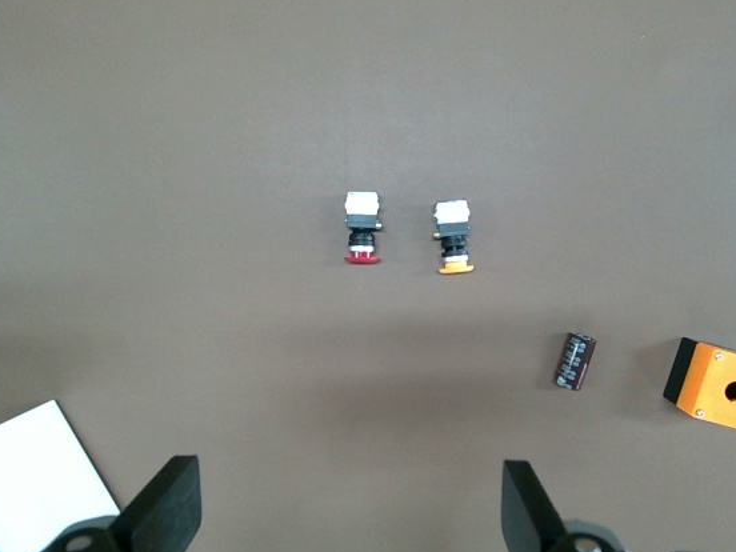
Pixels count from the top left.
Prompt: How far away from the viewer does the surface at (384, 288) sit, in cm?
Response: 60.1 cm.

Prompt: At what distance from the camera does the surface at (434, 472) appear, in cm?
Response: 62.1 cm.

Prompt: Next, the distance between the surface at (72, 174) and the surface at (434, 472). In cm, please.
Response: 55.5 cm.

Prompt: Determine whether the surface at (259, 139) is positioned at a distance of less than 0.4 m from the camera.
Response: No.

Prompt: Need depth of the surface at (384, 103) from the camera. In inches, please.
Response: 22.8 in.

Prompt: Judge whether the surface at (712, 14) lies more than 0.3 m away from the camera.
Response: Yes.

